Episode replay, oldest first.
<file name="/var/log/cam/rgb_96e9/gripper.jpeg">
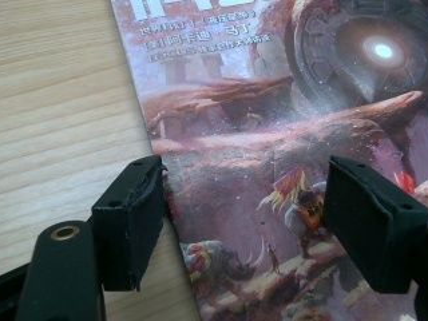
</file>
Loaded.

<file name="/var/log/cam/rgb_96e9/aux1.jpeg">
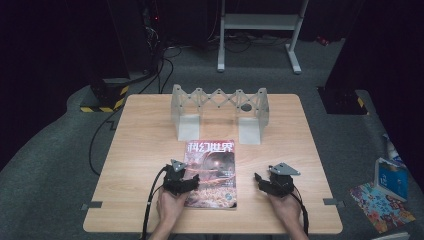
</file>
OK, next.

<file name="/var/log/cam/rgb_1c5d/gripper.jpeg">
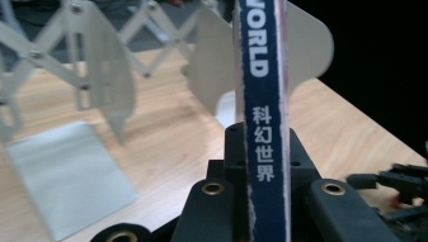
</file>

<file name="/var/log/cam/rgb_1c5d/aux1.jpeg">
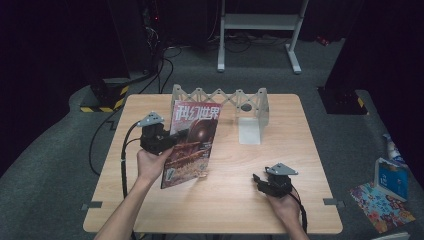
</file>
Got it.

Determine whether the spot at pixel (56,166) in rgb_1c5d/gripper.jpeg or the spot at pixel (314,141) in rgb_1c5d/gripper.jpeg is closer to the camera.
The spot at pixel (56,166) in rgb_1c5d/gripper.jpeg.
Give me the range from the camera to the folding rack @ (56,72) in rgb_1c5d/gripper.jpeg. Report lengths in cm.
29.4cm.
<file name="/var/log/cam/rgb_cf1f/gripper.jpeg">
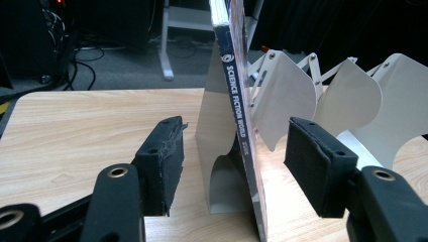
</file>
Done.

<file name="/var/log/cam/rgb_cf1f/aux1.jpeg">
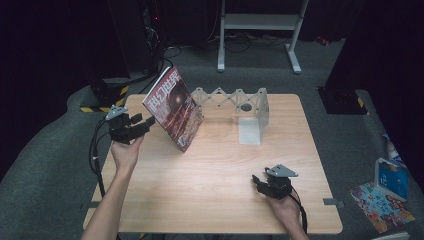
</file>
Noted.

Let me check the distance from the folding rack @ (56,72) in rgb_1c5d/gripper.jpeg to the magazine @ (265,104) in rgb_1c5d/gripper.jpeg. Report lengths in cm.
29.9cm.
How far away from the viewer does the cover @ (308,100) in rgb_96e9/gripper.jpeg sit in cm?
12.3cm.
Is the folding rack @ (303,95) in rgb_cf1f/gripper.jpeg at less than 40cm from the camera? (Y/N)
Y.
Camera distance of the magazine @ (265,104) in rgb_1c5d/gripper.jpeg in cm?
5.3cm.
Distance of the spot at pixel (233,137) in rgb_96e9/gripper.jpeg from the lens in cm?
10.9cm.
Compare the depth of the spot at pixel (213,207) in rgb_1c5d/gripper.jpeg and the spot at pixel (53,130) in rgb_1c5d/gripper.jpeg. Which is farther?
The spot at pixel (53,130) in rgb_1c5d/gripper.jpeg.
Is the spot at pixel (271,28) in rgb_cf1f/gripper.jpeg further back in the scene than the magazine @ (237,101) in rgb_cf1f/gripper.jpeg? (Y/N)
Y.
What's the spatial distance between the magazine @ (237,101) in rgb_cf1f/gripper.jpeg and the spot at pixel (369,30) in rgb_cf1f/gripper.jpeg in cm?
144.5cm.
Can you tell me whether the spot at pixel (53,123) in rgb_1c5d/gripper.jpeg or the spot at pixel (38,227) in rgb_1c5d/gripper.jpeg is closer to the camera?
The spot at pixel (38,227) in rgb_1c5d/gripper.jpeg.
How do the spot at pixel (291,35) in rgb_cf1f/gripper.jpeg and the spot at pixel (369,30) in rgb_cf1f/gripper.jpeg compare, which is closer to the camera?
The spot at pixel (369,30) in rgb_cf1f/gripper.jpeg.
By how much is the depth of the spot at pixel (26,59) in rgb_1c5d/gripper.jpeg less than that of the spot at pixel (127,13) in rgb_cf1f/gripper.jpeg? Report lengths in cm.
115.2cm.
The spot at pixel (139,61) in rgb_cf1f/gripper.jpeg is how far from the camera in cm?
167.0cm.
